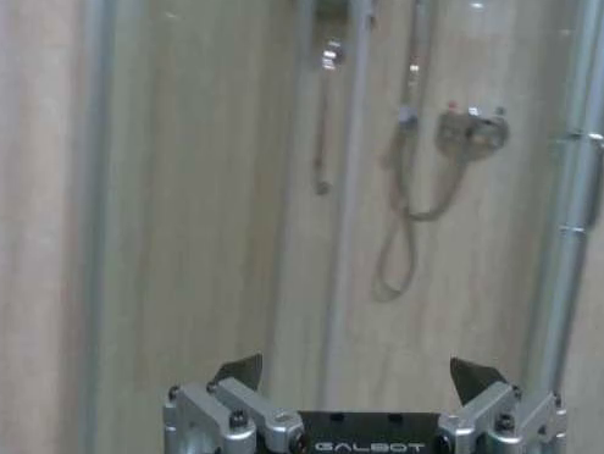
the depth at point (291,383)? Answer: 147.5 centimetres
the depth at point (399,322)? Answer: 131.2 centimetres
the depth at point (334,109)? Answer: 139.1 centimetres
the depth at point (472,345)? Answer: 121.5 centimetres
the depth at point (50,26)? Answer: 70.4 centimetres
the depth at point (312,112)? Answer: 142.5 centimetres
